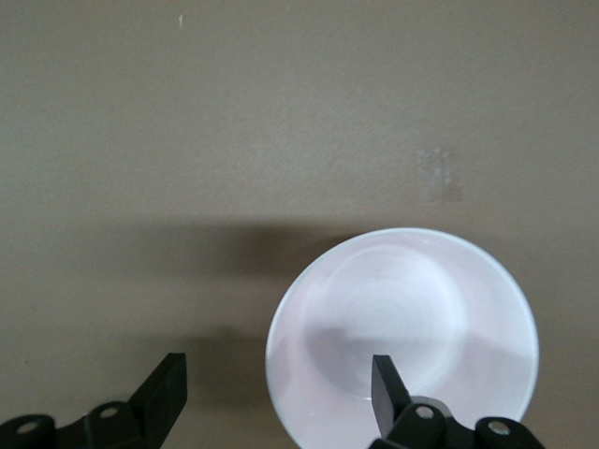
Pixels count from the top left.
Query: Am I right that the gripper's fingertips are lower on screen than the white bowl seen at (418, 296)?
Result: yes
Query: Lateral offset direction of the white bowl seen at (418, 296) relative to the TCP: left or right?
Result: right
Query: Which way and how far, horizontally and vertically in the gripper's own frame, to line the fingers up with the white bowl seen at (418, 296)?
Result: right 75 millimetres, up 21 millimetres
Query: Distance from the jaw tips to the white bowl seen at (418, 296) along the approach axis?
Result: 39 millimetres
